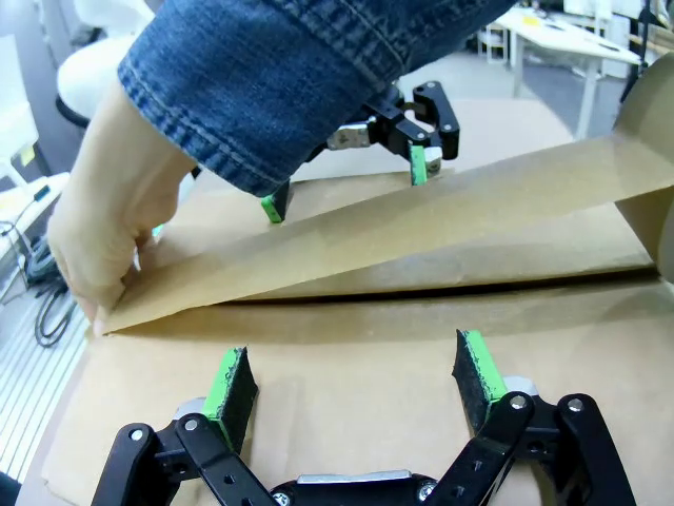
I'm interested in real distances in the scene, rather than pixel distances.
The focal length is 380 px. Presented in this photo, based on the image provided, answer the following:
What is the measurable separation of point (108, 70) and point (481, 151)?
0.597 m

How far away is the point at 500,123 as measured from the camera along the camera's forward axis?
572 millimetres

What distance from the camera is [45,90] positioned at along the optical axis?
2211mm

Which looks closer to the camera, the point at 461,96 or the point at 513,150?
the point at 513,150

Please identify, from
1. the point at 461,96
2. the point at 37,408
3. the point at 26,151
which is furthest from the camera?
the point at 461,96

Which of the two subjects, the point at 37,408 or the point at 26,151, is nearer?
the point at 37,408

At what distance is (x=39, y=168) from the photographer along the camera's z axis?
7.453 ft

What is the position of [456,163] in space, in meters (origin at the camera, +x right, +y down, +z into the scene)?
(0.156, -0.132, 0.478)

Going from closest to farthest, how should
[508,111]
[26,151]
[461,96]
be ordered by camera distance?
1. [508,111]
2. [26,151]
3. [461,96]

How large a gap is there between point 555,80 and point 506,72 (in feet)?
2.155

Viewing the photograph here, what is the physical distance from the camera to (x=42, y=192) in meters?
0.754

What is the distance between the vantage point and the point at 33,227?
771mm

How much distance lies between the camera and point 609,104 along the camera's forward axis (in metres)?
2.955

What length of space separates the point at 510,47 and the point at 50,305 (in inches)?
186.15

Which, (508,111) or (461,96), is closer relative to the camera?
(508,111)

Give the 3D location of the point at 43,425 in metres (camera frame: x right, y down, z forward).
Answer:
(-0.440, 0.241, 0.416)

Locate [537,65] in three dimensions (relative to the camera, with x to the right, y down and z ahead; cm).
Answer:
(253.6, -251.3, 395.2)

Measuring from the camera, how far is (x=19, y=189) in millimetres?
750

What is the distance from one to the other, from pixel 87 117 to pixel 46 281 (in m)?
0.366

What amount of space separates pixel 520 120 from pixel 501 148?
0.430ft

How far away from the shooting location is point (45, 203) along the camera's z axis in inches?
28.91

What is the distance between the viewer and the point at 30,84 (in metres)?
2.007

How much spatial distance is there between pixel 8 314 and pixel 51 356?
0.245 metres
